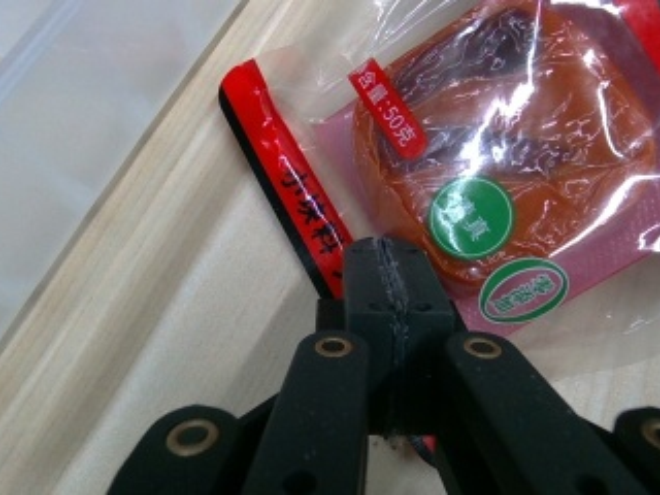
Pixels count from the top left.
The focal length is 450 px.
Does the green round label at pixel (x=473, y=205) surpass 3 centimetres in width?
Nope.
